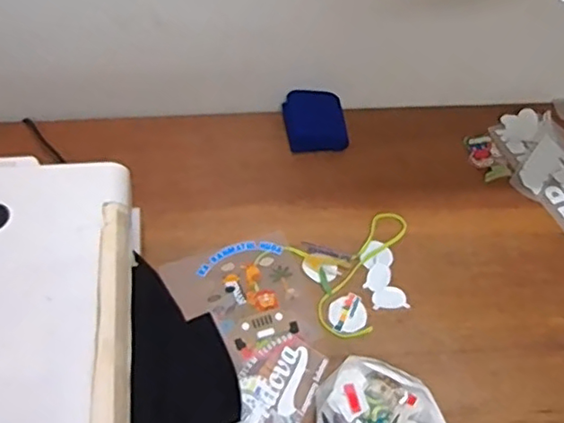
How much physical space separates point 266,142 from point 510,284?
489 millimetres

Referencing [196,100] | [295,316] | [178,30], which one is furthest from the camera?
[196,100]

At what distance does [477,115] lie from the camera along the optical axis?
1.174 metres

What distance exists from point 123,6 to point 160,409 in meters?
0.619

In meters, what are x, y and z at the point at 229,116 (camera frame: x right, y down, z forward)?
(-0.102, -0.182, 1.119)

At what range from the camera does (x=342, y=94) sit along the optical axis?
1126 mm

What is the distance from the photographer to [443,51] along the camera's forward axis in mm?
1117

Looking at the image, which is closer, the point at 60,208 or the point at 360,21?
the point at 60,208

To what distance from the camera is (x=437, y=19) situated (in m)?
1.069

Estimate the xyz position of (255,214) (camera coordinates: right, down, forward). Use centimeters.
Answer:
(-4.4, 0.5, 99.1)

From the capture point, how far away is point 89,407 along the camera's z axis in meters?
0.629

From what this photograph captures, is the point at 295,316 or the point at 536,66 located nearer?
the point at 295,316

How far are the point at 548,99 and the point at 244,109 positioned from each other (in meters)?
0.628

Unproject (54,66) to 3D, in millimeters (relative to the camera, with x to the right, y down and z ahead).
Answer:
(-396, -252, 1012)

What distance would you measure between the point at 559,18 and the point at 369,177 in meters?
0.476

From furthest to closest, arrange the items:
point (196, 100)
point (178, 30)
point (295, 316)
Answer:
point (196, 100)
point (178, 30)
point (295, 316)

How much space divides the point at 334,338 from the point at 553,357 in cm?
33.4

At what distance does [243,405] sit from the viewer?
31.73 inches

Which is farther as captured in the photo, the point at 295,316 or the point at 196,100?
the point at 196,100

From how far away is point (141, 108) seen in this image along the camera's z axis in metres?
1.091

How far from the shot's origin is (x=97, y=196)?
0.761 meters

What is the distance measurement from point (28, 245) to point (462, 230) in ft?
2.248

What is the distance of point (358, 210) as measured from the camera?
100.9 centimetres
